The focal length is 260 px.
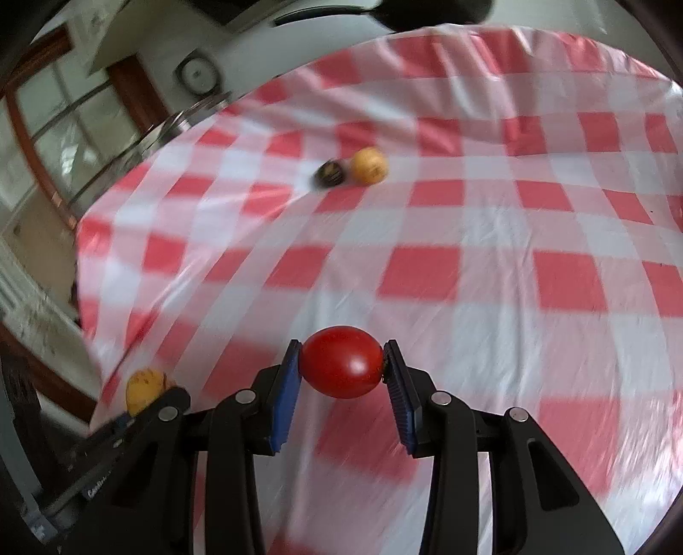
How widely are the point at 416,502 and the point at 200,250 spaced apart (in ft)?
1.131

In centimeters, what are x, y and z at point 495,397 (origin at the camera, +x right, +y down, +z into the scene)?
(7.7, 5.8, 10.8)

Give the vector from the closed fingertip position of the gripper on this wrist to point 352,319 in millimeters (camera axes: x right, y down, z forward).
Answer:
(5, -12, 47)

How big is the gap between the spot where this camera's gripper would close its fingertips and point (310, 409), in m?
0.045

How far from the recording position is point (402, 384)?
0.085 meters

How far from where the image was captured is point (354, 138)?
1.047 ft

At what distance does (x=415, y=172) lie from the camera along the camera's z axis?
28.5 centimetres

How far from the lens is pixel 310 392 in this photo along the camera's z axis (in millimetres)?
149

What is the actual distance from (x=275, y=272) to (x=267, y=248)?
0.166 feet

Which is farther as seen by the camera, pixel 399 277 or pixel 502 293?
pixel 399 277

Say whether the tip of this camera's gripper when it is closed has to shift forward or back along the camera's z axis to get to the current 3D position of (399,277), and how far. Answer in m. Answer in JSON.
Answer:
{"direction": "forward", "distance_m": 0.057}

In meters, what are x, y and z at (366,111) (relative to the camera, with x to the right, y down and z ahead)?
(0.029, -0.218, 0.283)

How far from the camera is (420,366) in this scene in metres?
0.137

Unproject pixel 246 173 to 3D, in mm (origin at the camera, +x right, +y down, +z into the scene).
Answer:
(-134, -150, 322)

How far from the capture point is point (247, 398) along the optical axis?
0.074 meters

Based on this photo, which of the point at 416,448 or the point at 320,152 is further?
the point at 320,152

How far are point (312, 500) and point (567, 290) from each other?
198mm

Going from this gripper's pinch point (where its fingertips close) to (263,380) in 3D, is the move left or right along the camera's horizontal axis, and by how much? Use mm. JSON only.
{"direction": "left", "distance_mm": 30}

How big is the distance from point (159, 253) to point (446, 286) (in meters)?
0.326

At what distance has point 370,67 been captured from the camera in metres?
0.232

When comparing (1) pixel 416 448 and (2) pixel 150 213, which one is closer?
(1) pixel 416 448

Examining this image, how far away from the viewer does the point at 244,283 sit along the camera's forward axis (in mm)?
253

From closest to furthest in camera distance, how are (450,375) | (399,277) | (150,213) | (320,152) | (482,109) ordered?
(450,375) < (399,277) < (482,109) < (150,213) < (320,152)

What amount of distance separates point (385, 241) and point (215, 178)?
0.826 feet

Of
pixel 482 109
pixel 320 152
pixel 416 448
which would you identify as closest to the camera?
pixel 416 448

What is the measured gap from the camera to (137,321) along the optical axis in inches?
10.16

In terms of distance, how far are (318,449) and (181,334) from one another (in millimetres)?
199
